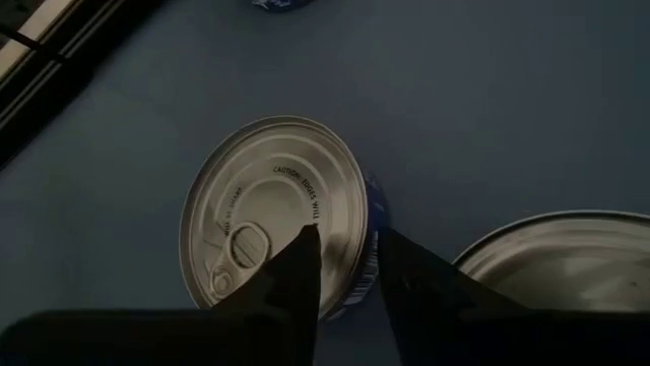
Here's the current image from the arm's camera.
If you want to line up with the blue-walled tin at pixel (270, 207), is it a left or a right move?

Left

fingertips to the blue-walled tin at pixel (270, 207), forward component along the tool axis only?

Approximately 1.0 centimetres

